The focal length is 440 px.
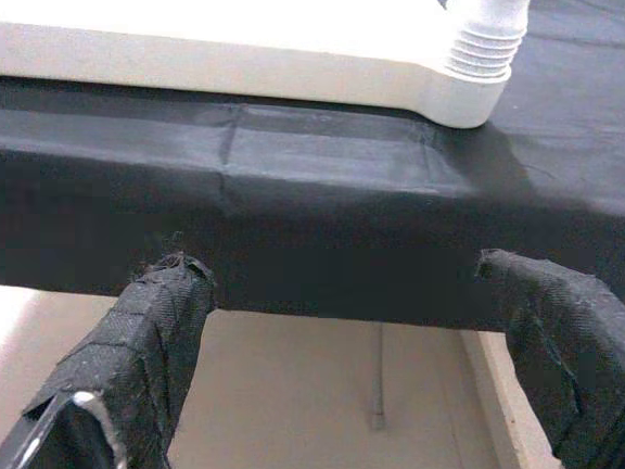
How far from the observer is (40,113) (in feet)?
0.784

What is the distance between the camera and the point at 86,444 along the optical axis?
60 millimetres

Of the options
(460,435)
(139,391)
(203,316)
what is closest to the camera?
(139,391)

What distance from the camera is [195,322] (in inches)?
3.56

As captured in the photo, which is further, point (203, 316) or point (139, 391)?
point (203, 316)

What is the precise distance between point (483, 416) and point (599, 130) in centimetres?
73.1

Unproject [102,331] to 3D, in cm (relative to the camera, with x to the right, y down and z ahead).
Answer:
(-3.3, 1.5, 7.0)

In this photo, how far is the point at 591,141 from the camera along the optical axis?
0.262 metres

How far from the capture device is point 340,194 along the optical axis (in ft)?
0.712

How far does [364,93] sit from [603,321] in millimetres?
216

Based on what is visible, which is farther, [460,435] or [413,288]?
[460,435]

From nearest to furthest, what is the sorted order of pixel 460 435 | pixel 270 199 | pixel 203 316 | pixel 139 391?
pixel 139 391 → pixel 203 316 → pixel 270 199 → pixel 460 435

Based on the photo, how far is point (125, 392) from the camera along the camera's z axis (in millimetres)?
64

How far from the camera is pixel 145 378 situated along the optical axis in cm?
7.0

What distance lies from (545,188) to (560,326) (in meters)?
0.170

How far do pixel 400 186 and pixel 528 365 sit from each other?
0.142 m

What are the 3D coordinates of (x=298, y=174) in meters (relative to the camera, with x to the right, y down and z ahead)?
(-0.007, -0.030, 0.220)

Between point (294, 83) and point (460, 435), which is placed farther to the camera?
point (460, 435)

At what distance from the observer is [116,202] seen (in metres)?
0.228

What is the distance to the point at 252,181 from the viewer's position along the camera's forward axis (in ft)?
0.717

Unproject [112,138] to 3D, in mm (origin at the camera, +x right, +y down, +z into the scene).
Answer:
(-105, -50, 231)

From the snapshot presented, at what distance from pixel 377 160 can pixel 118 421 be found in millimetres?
192
